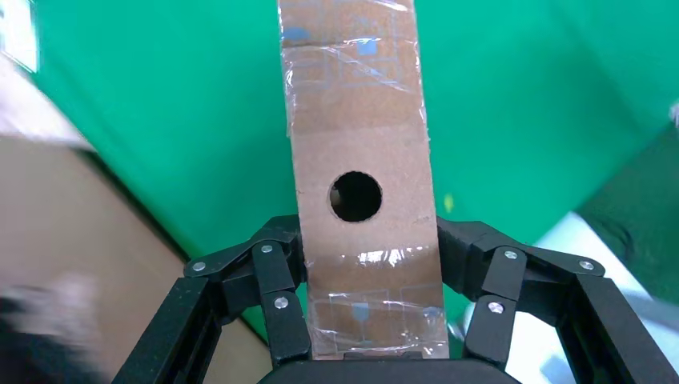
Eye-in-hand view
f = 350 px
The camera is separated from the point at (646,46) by 49.1 cm.
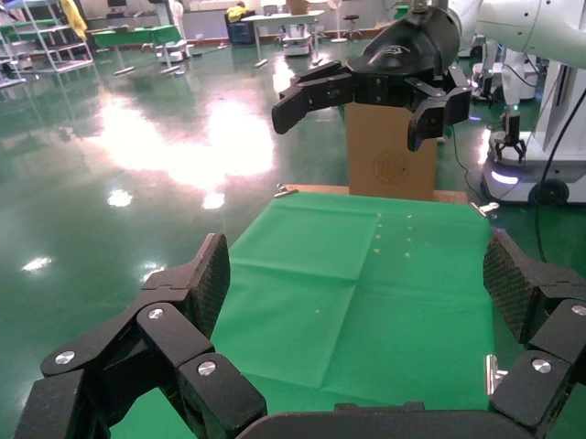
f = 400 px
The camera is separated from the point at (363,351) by 68.1 cm.
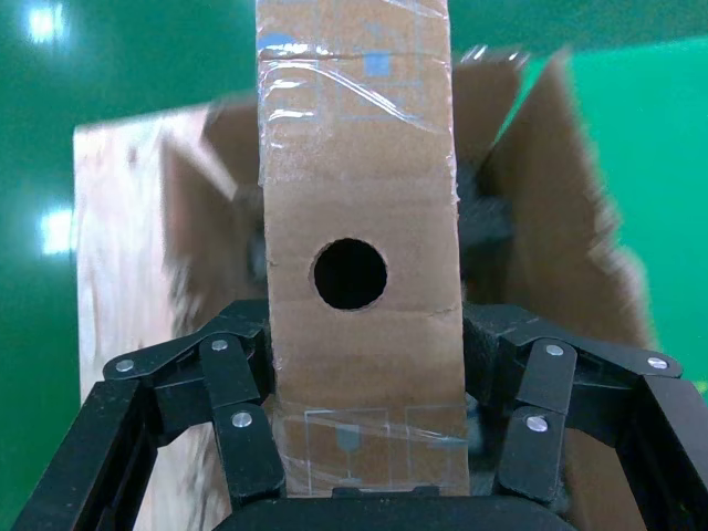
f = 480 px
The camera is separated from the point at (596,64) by 55.7 cm.
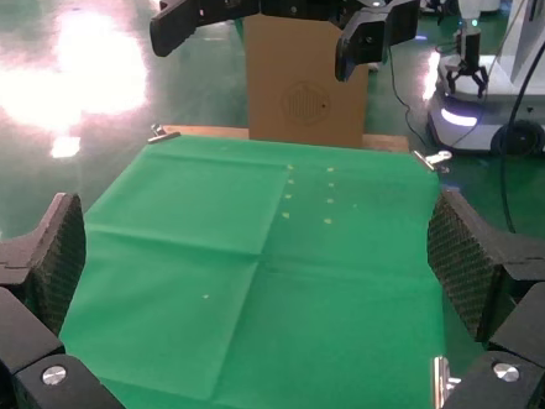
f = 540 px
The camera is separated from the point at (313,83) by 177.5 cm.
